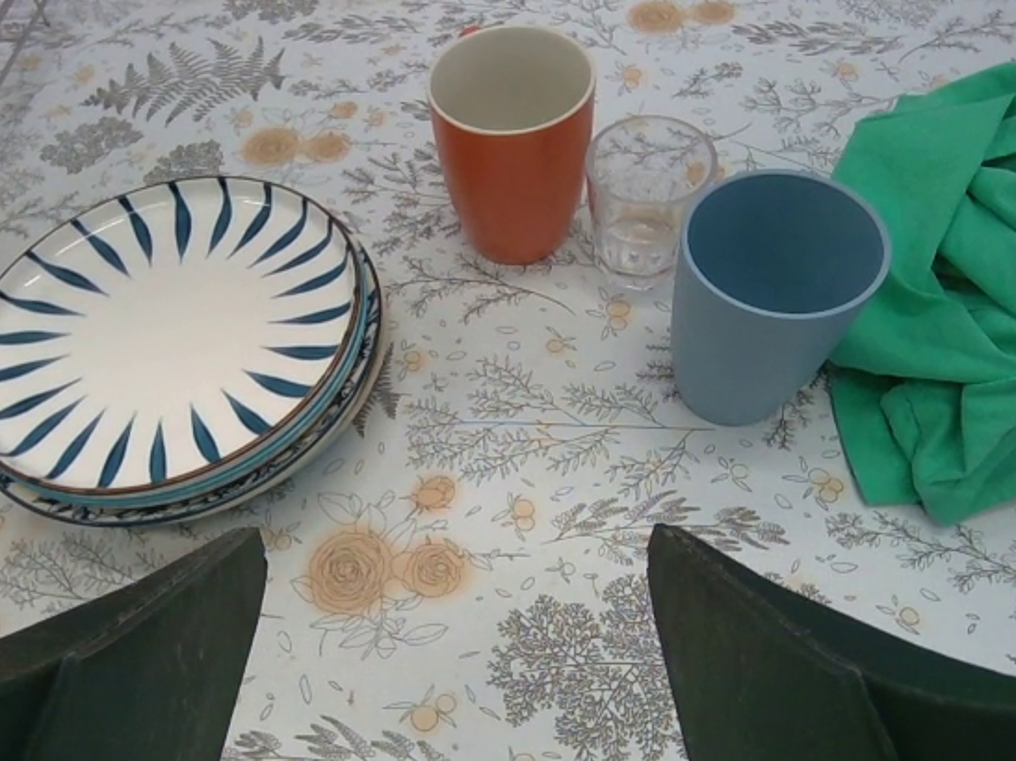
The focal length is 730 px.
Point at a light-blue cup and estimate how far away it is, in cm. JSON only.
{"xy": [784, 255], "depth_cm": 32.3}
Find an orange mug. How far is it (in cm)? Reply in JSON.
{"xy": [511, 88], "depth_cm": 38.3}
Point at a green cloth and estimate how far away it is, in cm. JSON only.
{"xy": [946, 362], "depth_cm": 30.2}
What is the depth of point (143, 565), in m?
0.362
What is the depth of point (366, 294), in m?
0.358
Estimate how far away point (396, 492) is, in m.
0.366
